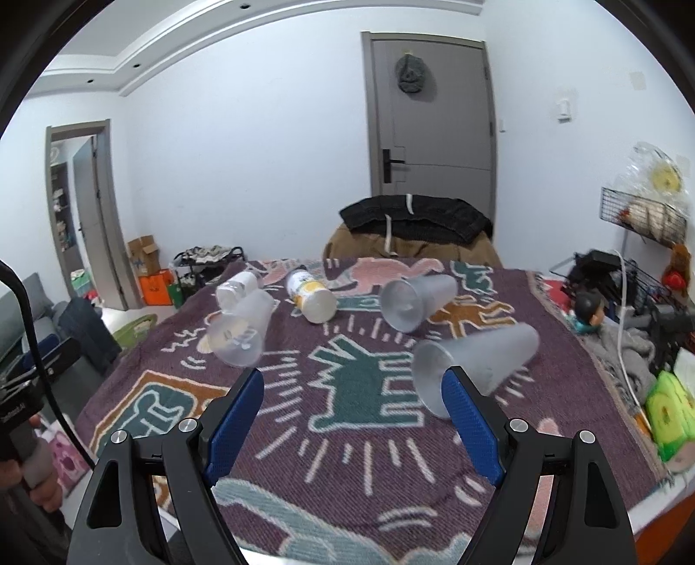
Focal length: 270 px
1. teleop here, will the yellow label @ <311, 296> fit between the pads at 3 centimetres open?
Nope
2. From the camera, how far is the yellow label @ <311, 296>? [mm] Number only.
431
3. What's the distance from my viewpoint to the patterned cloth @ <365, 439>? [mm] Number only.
249
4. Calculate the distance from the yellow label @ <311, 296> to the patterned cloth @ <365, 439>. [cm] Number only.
24.8
